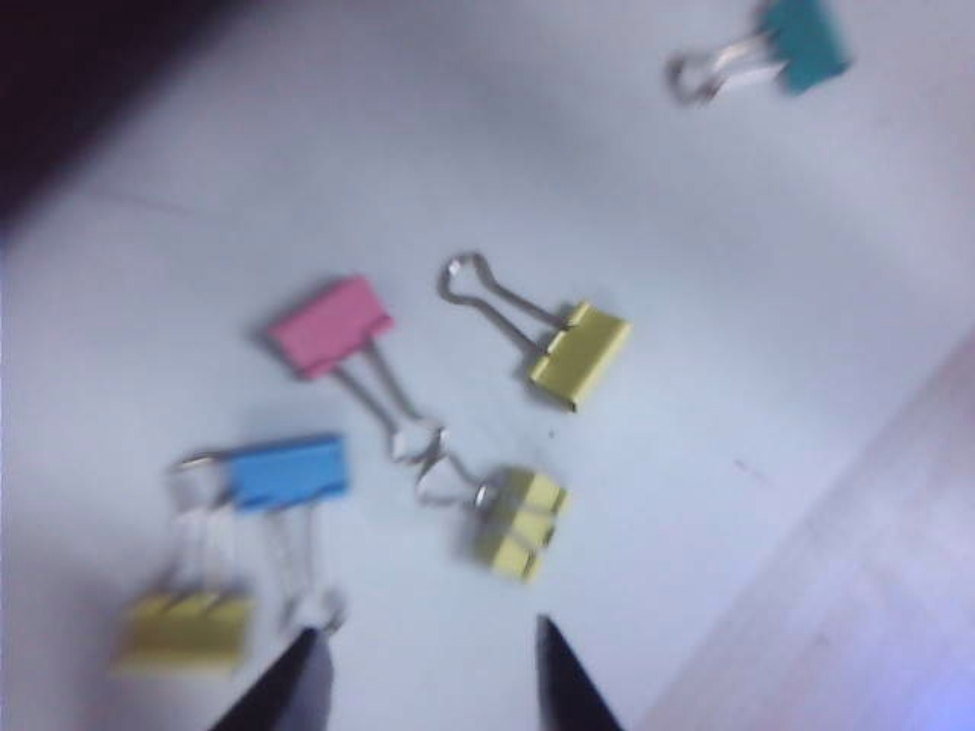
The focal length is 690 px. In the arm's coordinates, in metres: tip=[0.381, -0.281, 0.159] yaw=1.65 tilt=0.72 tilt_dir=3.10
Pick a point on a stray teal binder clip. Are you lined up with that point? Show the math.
Stray teal binder clip: at (797, 46)
Going straight down, the gripper lands at: (427, 584)
Error right in the image ≈ 0.098 m
Error up in the image ≈ 0.150 m
Image right, in the arm's axes = (cos(yaw), sin(yaw)) = (cos(1.65), sin(1.65)) = (-0.079, 0.997)
Image up, in the arm's axes = (-sin(yaw), cos(yaw)) = (-0.997, -0.079)
Move = error right × image right + error up × image up = 0.098 × (-0.079, 0.997) + 0.150 × (-0.997, -0.079) = (-0.157, 0.086) m
Target = tip + move = (0.381, -0.281) + (-0.157, 0.086) = (0.224, -0.195) m
Distance to move = √((-0.157)² + 0.086²) = 0.179 m
Lined up (within 0.02 m)? 0.179 ≥ 0.02, so no
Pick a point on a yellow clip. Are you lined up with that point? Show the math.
Yellow clip: at (194, 631)
Going straight down, the gripper lands at: (427, 584)
Error right in the image ≈ -0.052 m
Error up in the image ≈ -0.010 m
Image right, in the arm's axes = (cos(yaw), sin(yaw)) = (cos(1.65), sin(1.65)) = (-0.079, 0.997)
Image up, in the arm's axes = (-sin(yaw), cos(yaw)) = (-0.997, -0.079)
Move = error right × image right + error up × image up = -0.052 × (-0.079, 0.997) + (-0.010) × (-0.997, -0.079) = (0.014, -0.051) m
Target = tip + move = (0.381, -0.281) + (0.014, -0.051) = (0.395, -0.332) m
Distance to move = √(0.014² + (-0.051)²) = 0.053 m
Lined up (within 0.02 m)? 0.053 ≥ 0.02, so no
